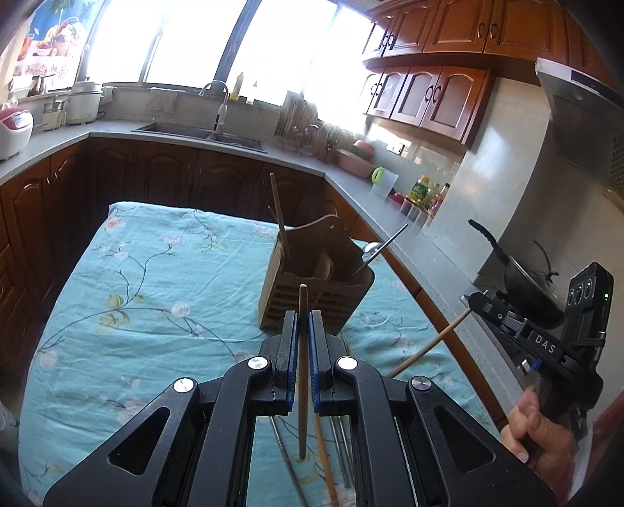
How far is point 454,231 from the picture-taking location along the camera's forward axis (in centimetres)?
84.2

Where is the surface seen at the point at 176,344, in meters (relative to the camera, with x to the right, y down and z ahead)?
(-0.169, 0.121, 0.280)

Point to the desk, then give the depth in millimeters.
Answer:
(156,296), 328 millimeters

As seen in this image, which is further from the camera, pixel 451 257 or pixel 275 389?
pixel 451 257

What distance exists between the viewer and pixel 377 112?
1321 millimetres

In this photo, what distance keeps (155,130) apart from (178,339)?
1.470 m

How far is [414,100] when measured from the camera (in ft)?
3.319

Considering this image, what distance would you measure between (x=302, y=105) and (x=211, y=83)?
63.3cm

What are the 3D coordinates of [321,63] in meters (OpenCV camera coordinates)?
(0.171, -1.555, 1.481)

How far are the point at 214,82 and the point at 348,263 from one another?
1.579 m

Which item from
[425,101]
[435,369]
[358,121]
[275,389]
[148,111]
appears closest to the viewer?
[275,389]

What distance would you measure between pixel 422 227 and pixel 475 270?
380 mm

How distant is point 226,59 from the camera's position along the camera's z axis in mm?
1301

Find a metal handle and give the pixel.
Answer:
(384,244)

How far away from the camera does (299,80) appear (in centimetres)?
154.0

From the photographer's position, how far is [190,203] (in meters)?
1.230

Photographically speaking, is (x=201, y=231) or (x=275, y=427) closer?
(x=275, y=427)

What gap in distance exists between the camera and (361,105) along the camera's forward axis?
4.944 feet

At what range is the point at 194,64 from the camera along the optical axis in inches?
49.76

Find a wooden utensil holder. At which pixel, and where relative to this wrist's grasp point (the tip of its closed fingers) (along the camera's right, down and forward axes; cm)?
(316,288), offset (2.3, 1.1, 20.2)
